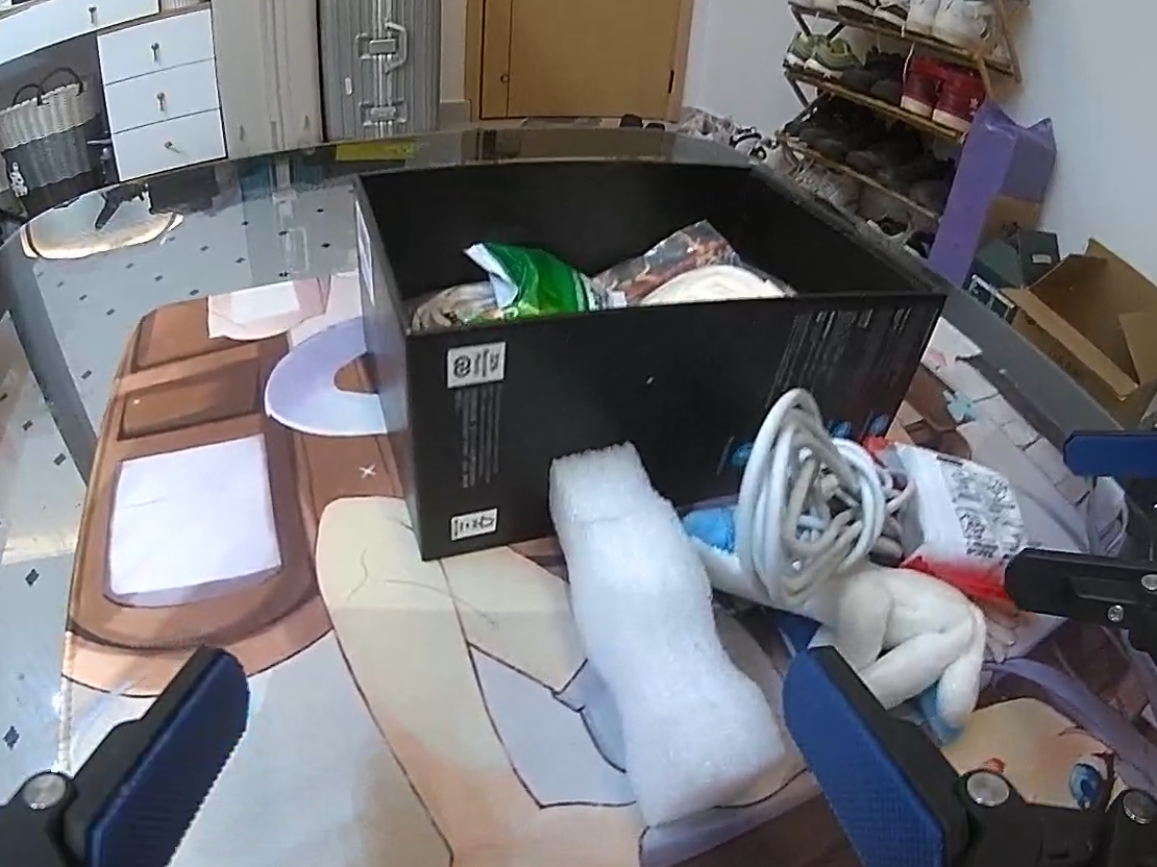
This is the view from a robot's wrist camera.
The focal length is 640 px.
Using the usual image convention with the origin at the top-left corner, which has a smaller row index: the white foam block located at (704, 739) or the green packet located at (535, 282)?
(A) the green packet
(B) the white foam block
A
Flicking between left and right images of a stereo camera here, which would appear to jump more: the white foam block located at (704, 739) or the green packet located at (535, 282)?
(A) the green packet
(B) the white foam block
B
